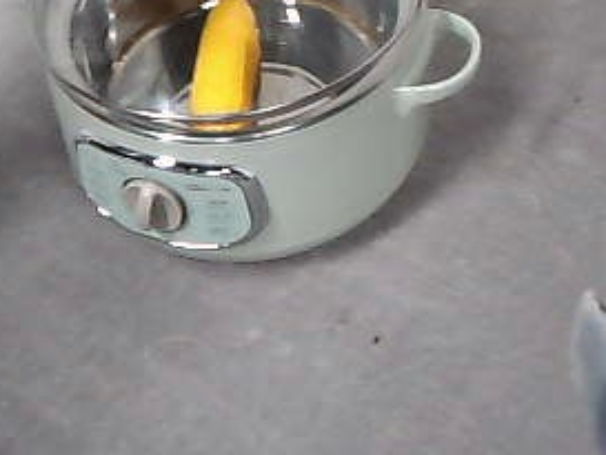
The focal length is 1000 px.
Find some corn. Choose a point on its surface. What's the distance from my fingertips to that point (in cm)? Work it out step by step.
Where the fingertips would meet: pixel (249, 325), depth: about 13.4 cm
Corn: pixel (227, 58), depth: about 63.6 cm
Forward = object depth - fingertip depth = 63.6 - 13.4 = 50.2 cm
Right of the fingertips: about -1.5 cm
Down from the fingertips: about -7.3 cm
Total distance = sqrt(forward^2 + right^2 + down^2) = sqrt(50.2^2 + (-1.5)^2 + (-7.3)^2) = 50.8 cm
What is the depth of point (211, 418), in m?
0.575
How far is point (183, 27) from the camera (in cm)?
68.5
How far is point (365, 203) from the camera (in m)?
0.602
